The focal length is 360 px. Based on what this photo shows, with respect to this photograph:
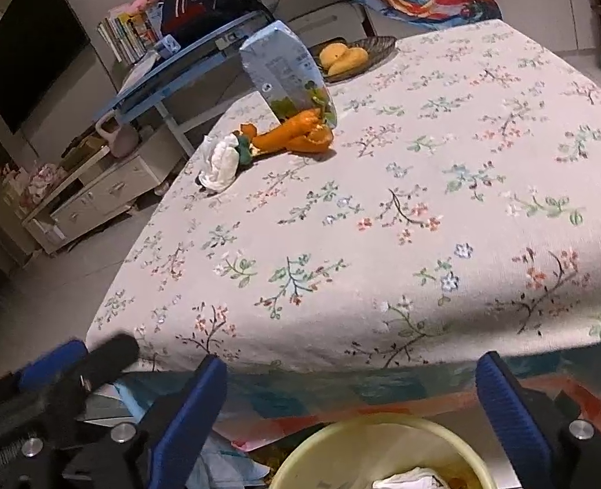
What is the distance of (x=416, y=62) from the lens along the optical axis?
0.394 metres

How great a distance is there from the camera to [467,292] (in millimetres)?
149

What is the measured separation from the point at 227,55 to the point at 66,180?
53.28 inches

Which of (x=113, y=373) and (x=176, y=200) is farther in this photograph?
(x=176, y=200)

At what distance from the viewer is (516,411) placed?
0.227 ft

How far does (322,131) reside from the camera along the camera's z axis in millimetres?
301

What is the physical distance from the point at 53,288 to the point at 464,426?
8.069 ft

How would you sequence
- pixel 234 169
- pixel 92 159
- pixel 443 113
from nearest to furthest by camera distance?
pixel 443 113 → pixel 234 169 → pixel 92 159

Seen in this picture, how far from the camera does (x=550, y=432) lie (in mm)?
58

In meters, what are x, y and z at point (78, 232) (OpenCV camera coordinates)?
(-1.507, -0.098, 2.064)

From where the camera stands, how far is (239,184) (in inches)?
13.78

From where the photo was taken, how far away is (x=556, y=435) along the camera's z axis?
5.6cm

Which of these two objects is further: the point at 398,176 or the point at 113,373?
the point at 398,176

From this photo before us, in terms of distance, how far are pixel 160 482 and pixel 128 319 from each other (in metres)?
0.242

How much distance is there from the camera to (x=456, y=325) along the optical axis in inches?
6.27

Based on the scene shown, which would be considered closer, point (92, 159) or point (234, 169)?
point (234, 169)

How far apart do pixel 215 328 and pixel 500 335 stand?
0.167m

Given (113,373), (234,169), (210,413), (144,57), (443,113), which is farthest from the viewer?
(144,57)

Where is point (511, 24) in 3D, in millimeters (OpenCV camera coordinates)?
(738, -843, 960)

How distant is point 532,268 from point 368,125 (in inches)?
8.87

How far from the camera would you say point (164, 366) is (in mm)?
255

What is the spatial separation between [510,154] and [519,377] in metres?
0.167

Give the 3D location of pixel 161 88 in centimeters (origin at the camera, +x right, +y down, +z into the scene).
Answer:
(-55.0, -59.6, 120.4)
